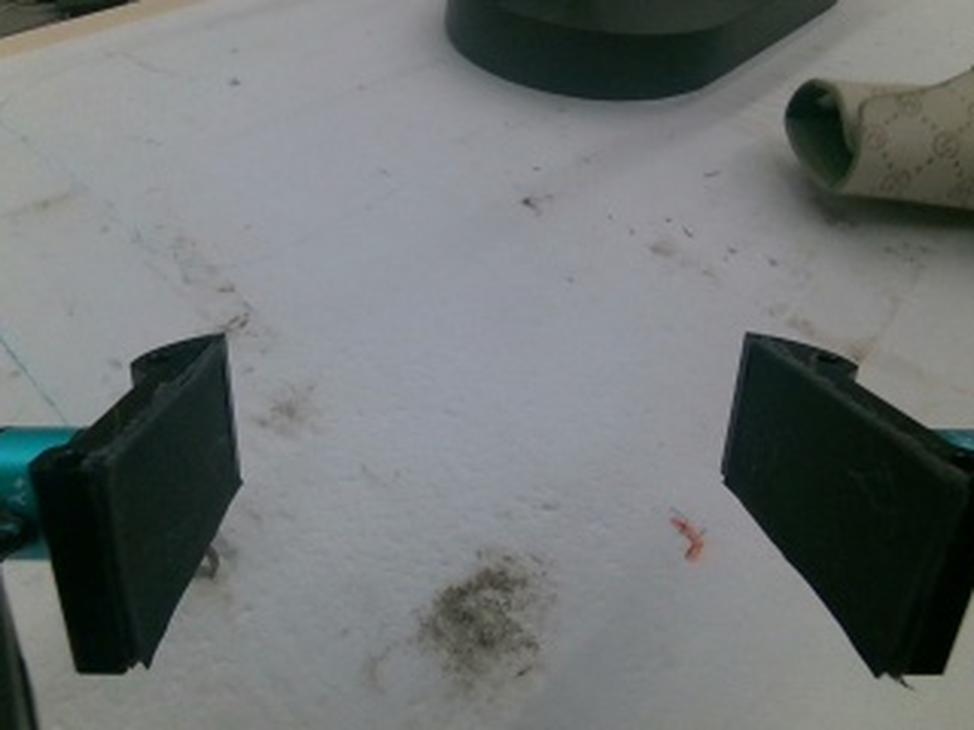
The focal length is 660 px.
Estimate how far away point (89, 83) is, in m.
0.30
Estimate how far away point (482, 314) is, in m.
0.21
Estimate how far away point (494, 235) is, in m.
0.23
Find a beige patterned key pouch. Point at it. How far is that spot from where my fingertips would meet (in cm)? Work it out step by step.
Where the fingertips would meet: pixel (483, 402), depth ≈ 11.2 cm
Beige patterned key pouch: pixel (948, 144), depth ≈ 22.9 cm
Forward = object depth - fingertip depth = 22.9 - 11.2 = 11.7 cm
Right of the fingertips ≈ 17.4 cm
Down from the fingertips ≈ -8.4 cm
Total distance = √(forward² + right² + down²) = √(11.7² + 17.4² + (-8.4)²) = 22.6 cm
